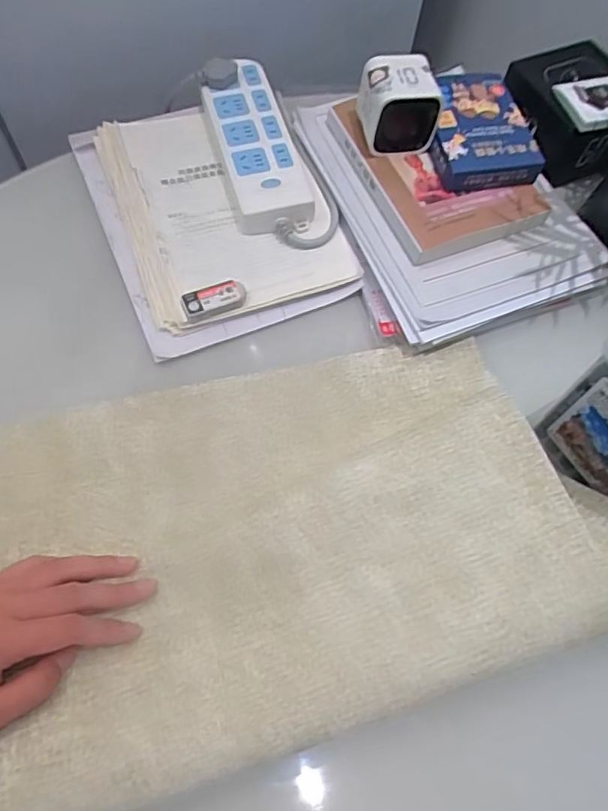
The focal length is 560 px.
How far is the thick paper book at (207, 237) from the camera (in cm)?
56.9
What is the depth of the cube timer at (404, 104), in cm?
53.4
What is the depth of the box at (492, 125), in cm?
54.8
